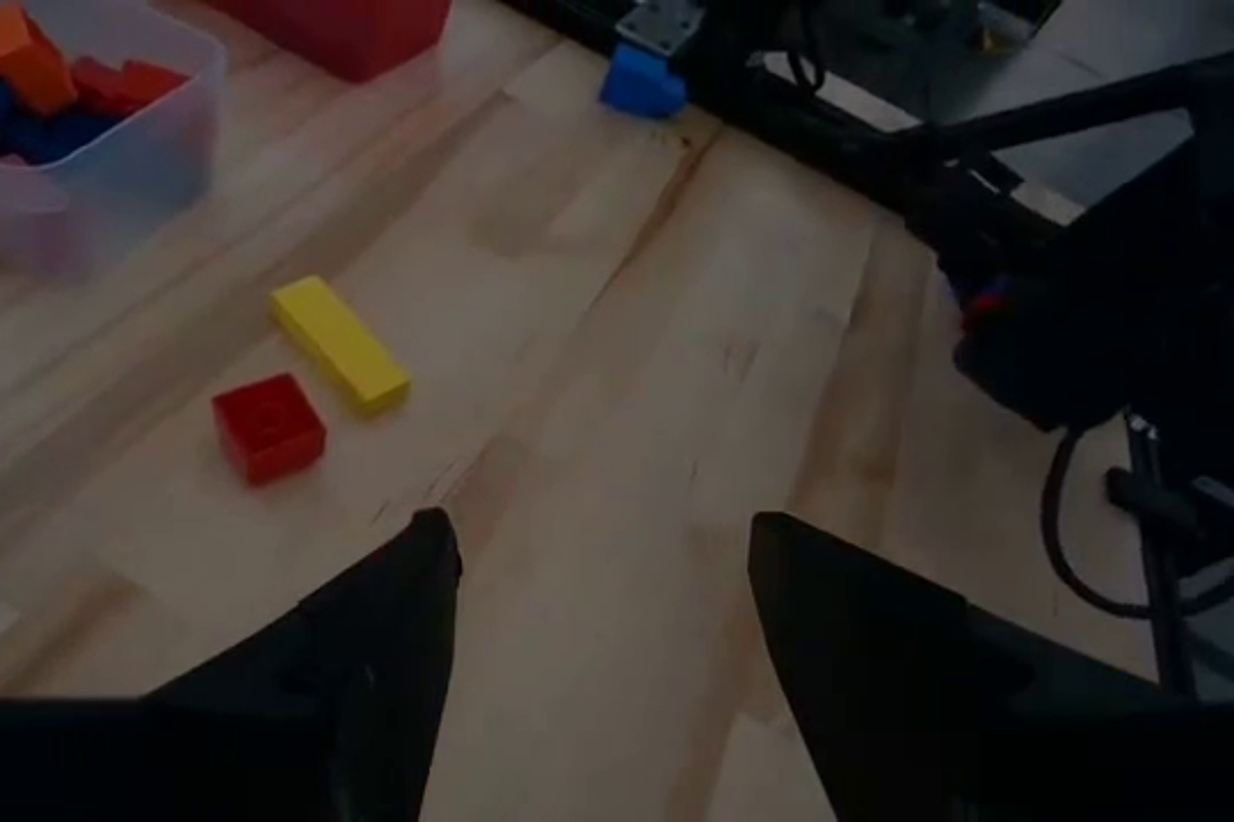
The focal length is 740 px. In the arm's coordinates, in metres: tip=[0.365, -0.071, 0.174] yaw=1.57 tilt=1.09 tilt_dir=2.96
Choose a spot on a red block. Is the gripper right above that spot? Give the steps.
Red block: pixel (273, 432)
Spot straight below the gripper: (400, 811)
Gap right in the picture ≈ -0.067 m
Gap up in the picture ≈ 0.118 m
Picture right, in the arm's axes = (cos(yaw), sin(yaw)) = (cos(1.57), sin(1.57)) = (0.001, 1.000)
Picture up, in the arm's axes = (-sin(yaw), cos(yaw)) = (-1.000, 0.001)
Move = gap right × picture right + gap up × picture up = -0.067 × (0.001, 1.000) + 0.118 × (-1.000, 0.001) = (-0.118, -0.067) m
New position = tip + move = (0.365, -0.071) + (-0.118, -0.067) = (0.247, -0.138) m
Distance to move = √((-0.118)² + (-0.067)²) = 0.136 m
Lined up (within 0.02 m)? 0.136 ≥ 0.02, so no
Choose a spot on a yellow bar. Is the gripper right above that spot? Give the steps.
Yellow bar: pixel (323, 327)
Spot straight below the gripper: (400, 811)
Gap right in the picture ≈ -0.061 m
Gap up in the picture ≈ 0.184 m
Picture right, in the arm's axes = (cos(yaw), sin(yaw)) = (cos(1.57), sin(1.57)) = (0.001, 1.000)
Picture up, in the arm's axes = (-sin(yaw), cos(yaw)) = (-1.000, 0.001)
Move = gap right × picture right + gap up × picture up = -0.061 × (0.001, 1.000) + 0.184 × (-1.000, 0.001) = (-0.184, -0.061) m
New position = tip + move = (0.365, -0.071) + (-0.184, -0.061) = (0.181, -0.132) m
Distance to move = √((-0.184)² + (-0.061)²) = 0.194 m
Lined up (within 0.02 m)? 0.194 ≥ 0.02, so no
